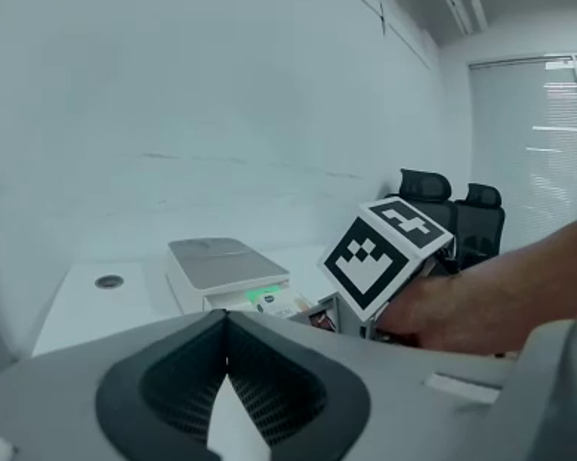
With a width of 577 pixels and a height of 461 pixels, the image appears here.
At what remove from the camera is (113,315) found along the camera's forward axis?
318 millimetres

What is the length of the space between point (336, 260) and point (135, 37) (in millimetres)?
738

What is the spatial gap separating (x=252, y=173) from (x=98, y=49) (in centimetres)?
60.9

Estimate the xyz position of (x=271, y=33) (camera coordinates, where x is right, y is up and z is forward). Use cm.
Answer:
(-2.3, 73.2, 65.5)

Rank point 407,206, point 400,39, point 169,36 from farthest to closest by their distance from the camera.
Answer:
point 400,39 > point 169,36 > point 407,206

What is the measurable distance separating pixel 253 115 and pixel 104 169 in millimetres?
502

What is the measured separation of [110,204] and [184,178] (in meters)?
0.226

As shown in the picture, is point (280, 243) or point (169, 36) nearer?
point (169, 36)

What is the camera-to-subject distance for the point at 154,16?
39.5cm

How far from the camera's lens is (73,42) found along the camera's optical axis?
10.95 inches

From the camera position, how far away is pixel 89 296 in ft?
1.117

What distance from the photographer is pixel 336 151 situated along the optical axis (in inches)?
39.09

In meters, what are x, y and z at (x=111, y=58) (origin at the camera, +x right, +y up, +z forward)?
(-0.445, 0.460, 0.363)

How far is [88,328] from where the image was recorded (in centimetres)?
26.4

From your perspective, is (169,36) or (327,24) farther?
(327,24)

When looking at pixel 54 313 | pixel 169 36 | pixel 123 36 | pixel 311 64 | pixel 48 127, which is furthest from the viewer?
pixel 311 64

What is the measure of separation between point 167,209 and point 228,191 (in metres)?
0.204

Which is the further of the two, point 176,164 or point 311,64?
point 311,64

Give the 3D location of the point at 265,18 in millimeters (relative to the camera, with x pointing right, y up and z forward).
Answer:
(-38, 787, 624)

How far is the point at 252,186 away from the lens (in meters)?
0.746

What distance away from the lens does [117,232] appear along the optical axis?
1.626 ft

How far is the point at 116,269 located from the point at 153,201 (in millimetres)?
216

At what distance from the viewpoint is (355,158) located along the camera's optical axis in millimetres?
1100
